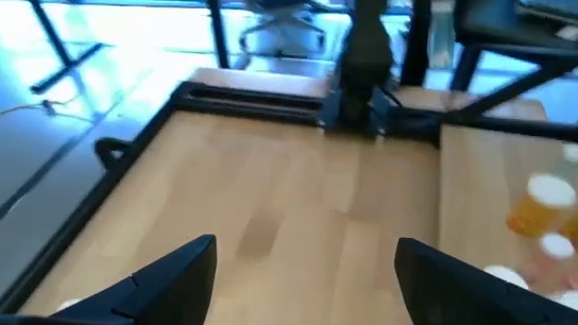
Query: Identify whether the small pinkish bottle at 555,251 is left or right of the gripper in the image.
Result: right
Query: How deep is the small pinkish bottle at 555,251 relative to the fingertips, in the gripper's pointing direction, in cm?
Result: about 20.1 centimeters
